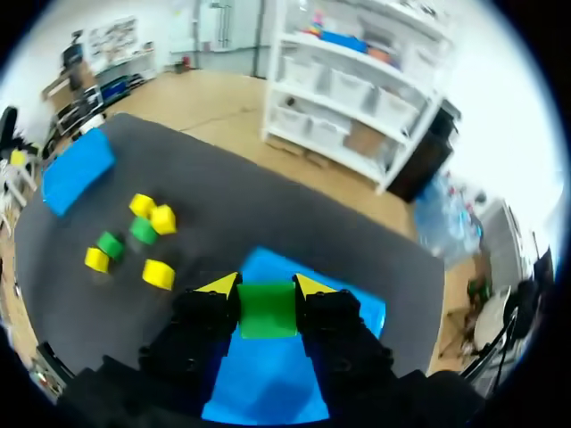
Q: Compute the depth of the spot at (288, 84) in camera coordinates. In cm, please. Answer in JSON.
A: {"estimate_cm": 119.1}
Q: Looking at this photo, what's the depth of the spot at (371, 130), in cm? Answer in JSON.
A: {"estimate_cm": 124.7}
Q: What depth would a depth sensor at the camera report for the green cube at (268, 308), in cm? Answer in JSON.
A: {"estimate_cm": 9.8}
